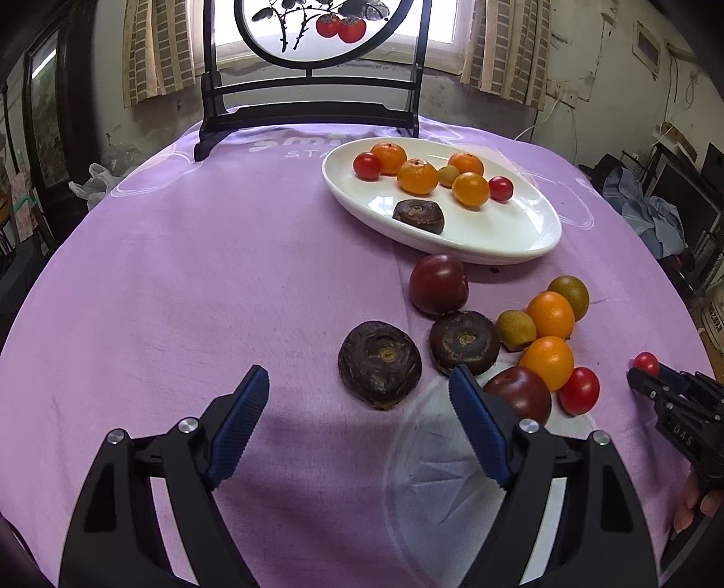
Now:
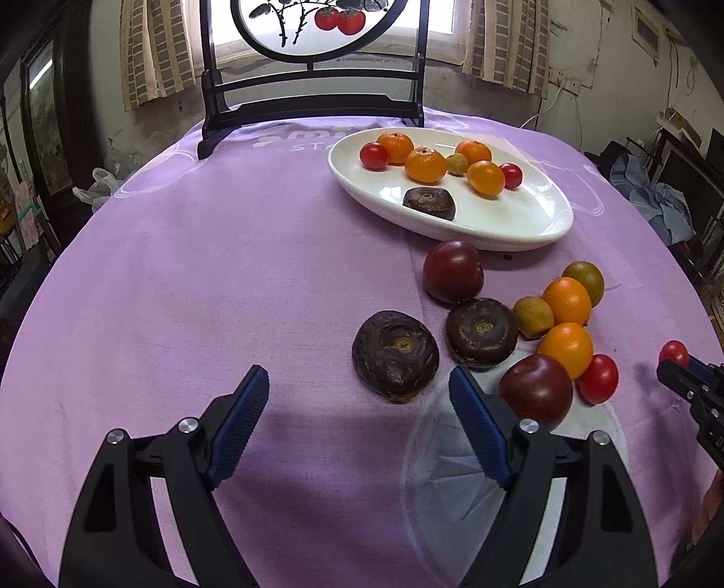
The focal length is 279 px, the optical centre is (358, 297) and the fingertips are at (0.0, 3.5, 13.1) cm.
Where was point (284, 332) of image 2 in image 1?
[275, 339]
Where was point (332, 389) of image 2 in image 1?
[319, 395]
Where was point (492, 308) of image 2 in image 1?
[475, 321]
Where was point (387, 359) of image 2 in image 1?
[371, 367]
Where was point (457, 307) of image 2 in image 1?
[441, 319]
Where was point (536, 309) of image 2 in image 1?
[519, 322]
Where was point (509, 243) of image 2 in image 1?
[495, 257]
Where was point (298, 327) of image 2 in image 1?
[289, 335]
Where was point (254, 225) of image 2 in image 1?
[249, 231]
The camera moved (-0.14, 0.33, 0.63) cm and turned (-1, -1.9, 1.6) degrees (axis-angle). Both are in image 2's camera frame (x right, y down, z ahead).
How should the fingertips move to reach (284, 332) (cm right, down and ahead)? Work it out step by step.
In image 1: (275, 339)
Lens distortion: small
Corrected for the turn = (275, 339) rotated by (1, 1.9, -1.6) degrees = (286, 336)
Disparity in y = 336 - 332 = 4 px, too small to triangulate
Estimated depth: about 15.6 cm
Right of the camera: about -4.3 cm
Down from the camera: about 2.0 cm
From the fingertips = (right, down, depth) - fingertips = (-4.3, 2.0, 15.6) - (0.0, 3.5, 13.1) = (-4.3, -1.5, 2.5) cm
Between the fingers? no
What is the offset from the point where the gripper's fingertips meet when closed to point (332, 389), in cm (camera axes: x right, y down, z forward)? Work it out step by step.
In image 1: (319, 395)
Lens distortion: small
Corrected for the turn = (319, 395) rotated by (1, 1.9, -1.6) degrees = (331, 390)
Disparity in x = 331 - 332 = -1 px, too small to triangulate
Estimated depth: about 13.6 cm
Right of the camera: about -1.3 cm
Down from the camera: about 4.7 cm
From the fingertips = (right, down, depth) - fingertips = (-1.3, 4.7, 13.6) - (0.0, 3.5, 13.1) = (-1.3, 1.2, 0.5) cm
Between the fingers? maybe
